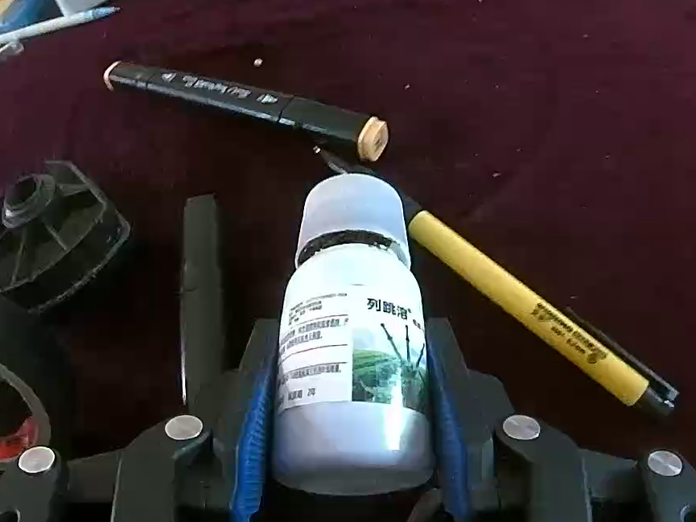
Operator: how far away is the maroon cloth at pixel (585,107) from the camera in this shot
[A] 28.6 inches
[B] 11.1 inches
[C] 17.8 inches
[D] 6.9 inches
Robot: [D] 6.9 inches
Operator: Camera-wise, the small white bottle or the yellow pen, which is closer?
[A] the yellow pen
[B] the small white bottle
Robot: [B] the small white bottle
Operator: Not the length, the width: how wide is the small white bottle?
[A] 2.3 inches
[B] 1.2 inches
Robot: [B] 1.2 inches
